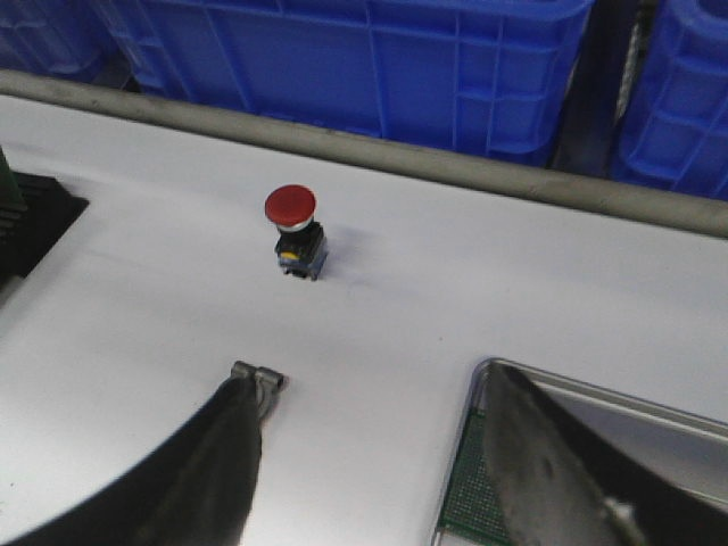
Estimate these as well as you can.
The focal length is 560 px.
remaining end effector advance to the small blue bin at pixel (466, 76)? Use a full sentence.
In the gripper's forward direction, the gap from the tips to the small blue bin at pixel (466, 76) measures 332 millimeters.
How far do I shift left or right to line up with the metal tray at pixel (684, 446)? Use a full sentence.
The left/right gap between the gripper fingers and the metal tray measures 199 millimeters right.
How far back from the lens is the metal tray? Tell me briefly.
The depth of the metal tray is 355 millimeters.
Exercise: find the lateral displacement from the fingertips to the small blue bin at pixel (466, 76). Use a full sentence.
To line the gripper up with the small blue bin at pixel (466, 76), it needs to move 72 millimeters right.
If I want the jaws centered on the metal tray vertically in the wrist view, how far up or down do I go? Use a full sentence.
In the wrist view, the vertical jog that puts the tool tip in line with the metal tray is 163 millimeters down.
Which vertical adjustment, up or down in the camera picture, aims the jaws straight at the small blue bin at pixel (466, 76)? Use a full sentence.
To be aimed dead at the small blue bin at pixel (466, 76), I should move in my camera view up.
